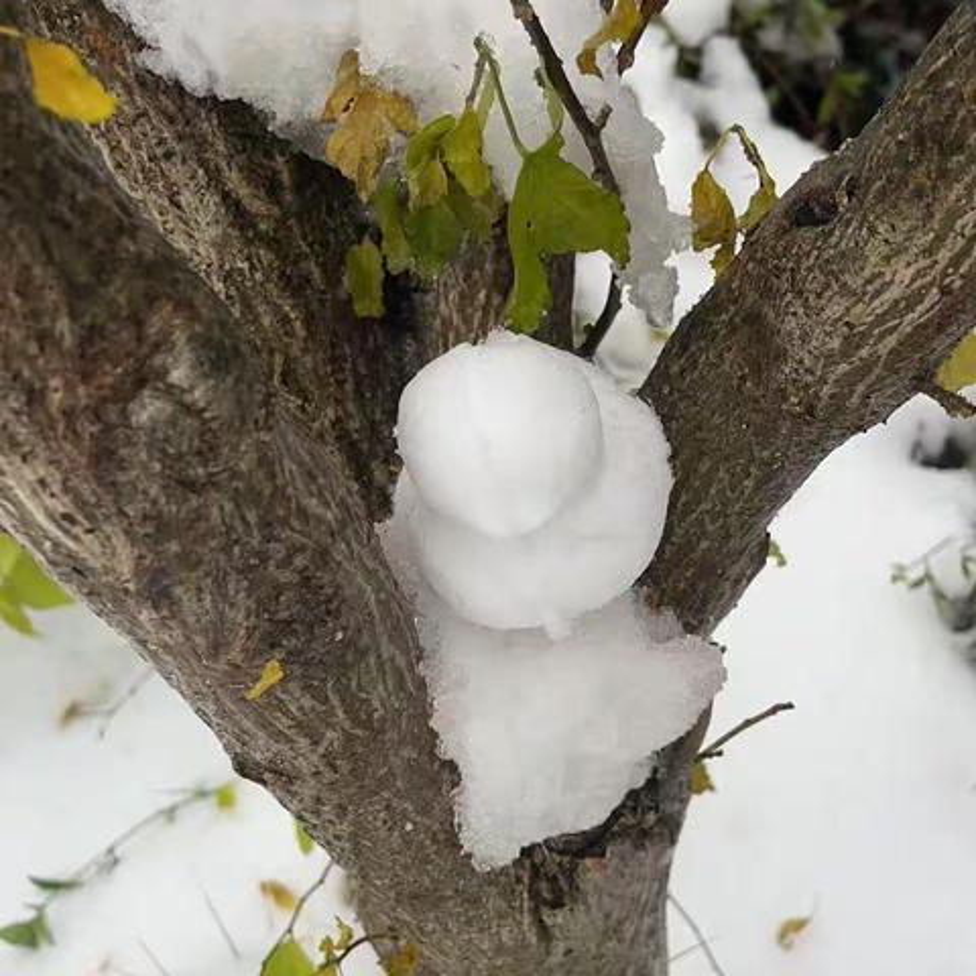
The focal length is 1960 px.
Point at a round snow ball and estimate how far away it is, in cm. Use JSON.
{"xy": [560, 543], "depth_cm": 63.4}
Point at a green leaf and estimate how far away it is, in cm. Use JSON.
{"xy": [556, 226], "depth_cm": 59.4}
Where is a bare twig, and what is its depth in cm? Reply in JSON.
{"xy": [741, 728], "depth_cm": 80.4}
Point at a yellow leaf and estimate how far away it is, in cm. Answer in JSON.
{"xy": [362, 125], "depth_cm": 62.1}
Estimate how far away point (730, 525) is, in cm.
69.4
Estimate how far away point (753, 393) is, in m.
0.64
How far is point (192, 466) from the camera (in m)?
0.52
